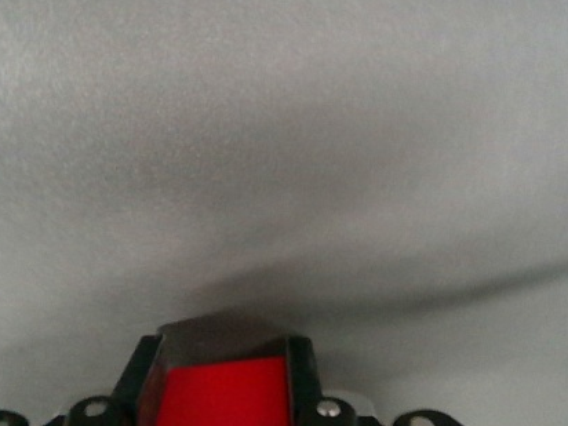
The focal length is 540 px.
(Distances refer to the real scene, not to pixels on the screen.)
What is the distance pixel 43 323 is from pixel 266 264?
0.07m

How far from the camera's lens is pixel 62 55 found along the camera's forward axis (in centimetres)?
12.4

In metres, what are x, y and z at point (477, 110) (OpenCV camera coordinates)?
(0.046, -0.025, 0.130)

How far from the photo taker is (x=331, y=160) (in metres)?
0.13

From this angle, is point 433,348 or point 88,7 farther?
point 433,348

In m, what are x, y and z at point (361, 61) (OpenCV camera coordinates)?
(0.018, -0.036, 0.126)

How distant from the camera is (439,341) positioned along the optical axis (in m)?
0.15

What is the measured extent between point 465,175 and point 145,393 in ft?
0.32

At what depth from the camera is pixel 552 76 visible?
0.417ft

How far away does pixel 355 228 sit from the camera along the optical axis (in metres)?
0.14

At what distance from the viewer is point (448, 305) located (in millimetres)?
148

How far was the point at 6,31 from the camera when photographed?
0.400 ft

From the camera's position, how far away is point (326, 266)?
144mm

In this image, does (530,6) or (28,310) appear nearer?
(530,6)

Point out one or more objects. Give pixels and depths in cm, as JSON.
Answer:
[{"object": "red cube", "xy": [219, 422], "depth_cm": 13.1}]

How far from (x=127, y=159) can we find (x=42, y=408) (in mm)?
85
